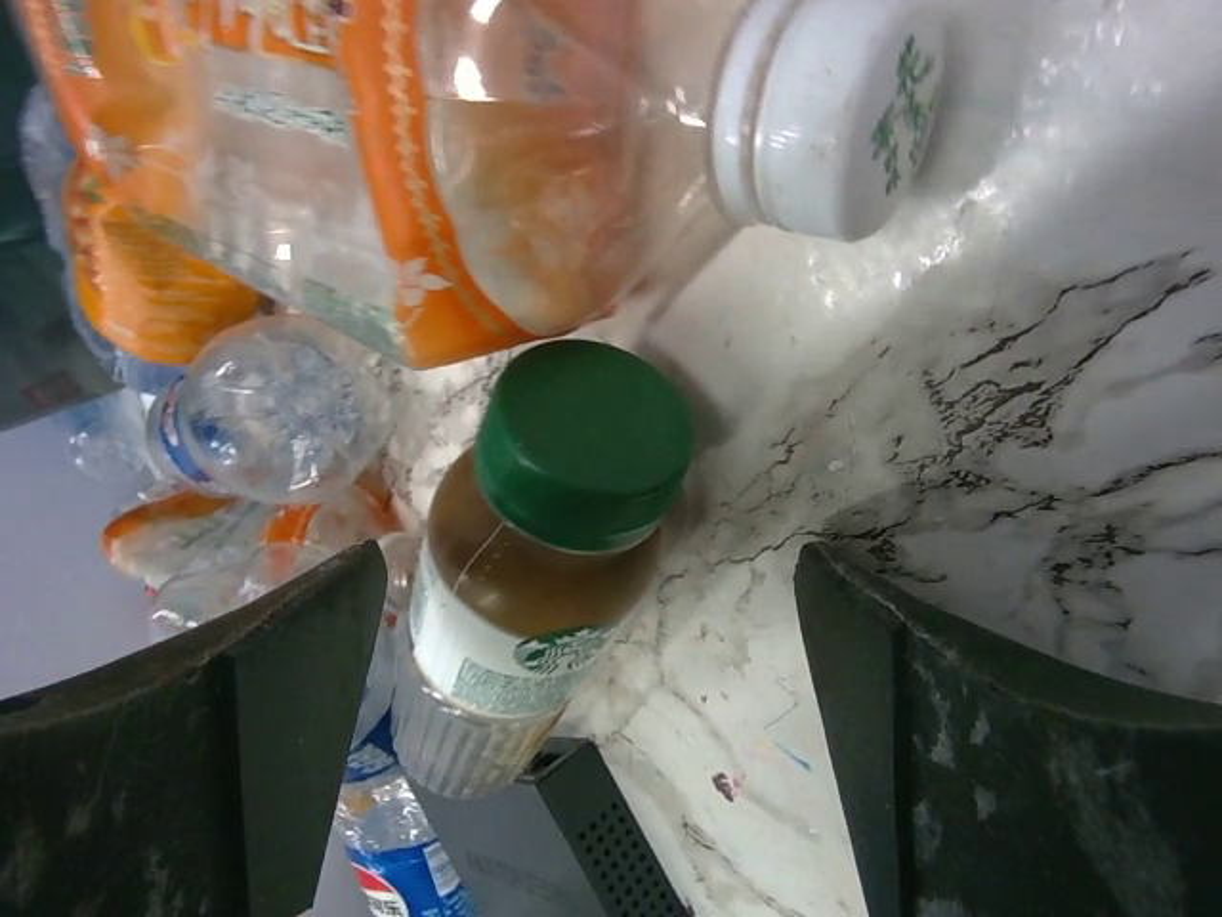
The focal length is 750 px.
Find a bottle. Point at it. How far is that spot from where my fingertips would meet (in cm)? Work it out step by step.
Where the fingertips would meet: pixel (587, 562), depth ≈ 14.9 cm
Bottle: pixel (273, 419), depth ≈ 23.4 cm
Forward = object depth - fingertip depth = 23.4 - 14.9 = 8.5 cm
Right of the fingertips ≈ -10.2 cm
Down from the fingertips ≈ -3.4 cm
Total distance = √(forward² + right² + down²) = √(8.5² + (-10.2)² + (-3.4)²) = 13.7 cm
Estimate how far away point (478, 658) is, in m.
0.17
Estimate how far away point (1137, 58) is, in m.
0.09
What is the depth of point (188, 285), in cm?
27.0
